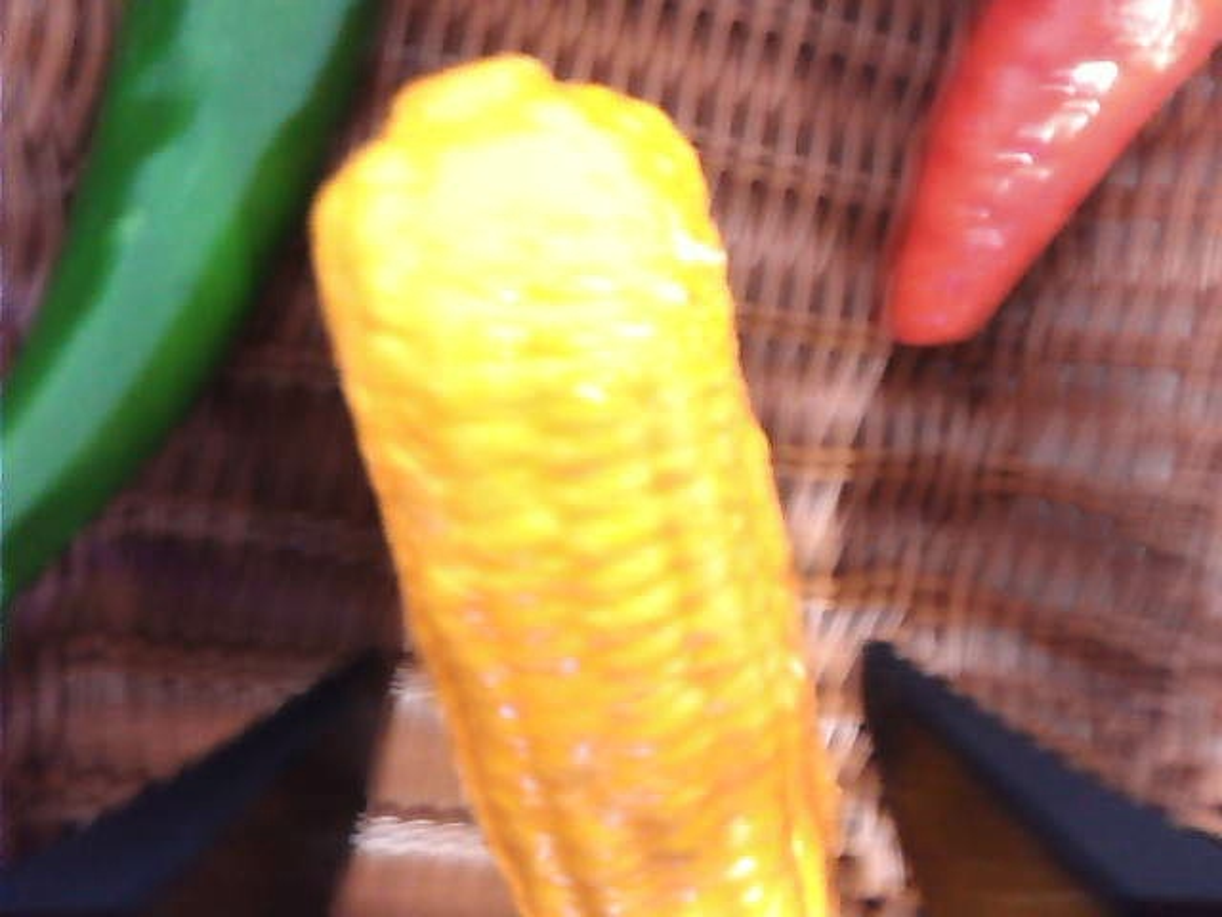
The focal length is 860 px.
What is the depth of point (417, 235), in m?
0.09
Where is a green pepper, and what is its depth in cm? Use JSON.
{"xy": [155, 287], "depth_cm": 10.4}
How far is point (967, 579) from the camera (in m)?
0.15
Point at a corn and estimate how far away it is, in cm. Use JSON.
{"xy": [575, 537], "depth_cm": 9.8}
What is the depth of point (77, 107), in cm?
11.8
